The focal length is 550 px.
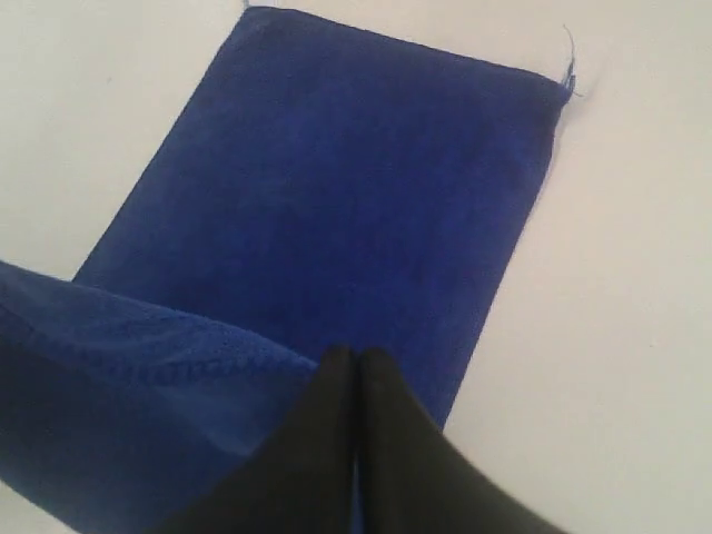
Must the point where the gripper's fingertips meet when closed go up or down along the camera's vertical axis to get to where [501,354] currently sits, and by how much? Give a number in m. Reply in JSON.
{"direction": "down", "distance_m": 0.038}

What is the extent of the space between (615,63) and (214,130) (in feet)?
1.015

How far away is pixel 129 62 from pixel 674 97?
17.45 inches

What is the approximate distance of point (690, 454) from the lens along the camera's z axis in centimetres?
30.8

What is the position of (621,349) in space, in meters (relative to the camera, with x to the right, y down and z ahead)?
(0.161, 0.064, 0.334)

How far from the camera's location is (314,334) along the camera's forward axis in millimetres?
364

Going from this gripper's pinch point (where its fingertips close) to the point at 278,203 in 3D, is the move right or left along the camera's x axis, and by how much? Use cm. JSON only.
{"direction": "left", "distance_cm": 5.6}

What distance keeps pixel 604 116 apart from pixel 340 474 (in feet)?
1.255

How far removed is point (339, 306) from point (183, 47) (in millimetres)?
288

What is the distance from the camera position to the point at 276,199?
404mm

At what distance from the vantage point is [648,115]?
0.385m

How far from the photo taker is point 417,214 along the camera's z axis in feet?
1.245

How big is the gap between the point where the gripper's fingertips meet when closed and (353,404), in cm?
2.5

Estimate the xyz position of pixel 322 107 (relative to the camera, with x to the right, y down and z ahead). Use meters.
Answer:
(-0.025, -0.106, 0.427)

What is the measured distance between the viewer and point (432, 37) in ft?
1.457

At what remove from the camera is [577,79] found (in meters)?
0.406

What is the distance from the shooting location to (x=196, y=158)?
437mm

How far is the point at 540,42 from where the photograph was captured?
423mm

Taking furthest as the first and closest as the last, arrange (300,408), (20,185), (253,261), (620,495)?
(20,185) → (253,261) → (620,495) → (300,408)

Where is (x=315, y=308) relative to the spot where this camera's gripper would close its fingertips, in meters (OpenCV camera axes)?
(-0.026, 0.012, 0.250)

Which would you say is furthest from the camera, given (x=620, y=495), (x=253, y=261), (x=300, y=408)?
(x=253, y=261)

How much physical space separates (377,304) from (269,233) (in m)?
0.096

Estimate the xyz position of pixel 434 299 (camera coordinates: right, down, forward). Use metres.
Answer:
(0.052, 0.037, 0.358)

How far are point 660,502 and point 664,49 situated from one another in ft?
0.998

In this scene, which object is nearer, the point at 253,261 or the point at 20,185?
the point at 253,261

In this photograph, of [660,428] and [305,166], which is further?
[305,166]

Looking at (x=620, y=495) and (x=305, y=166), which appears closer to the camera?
(x=620, y=495)
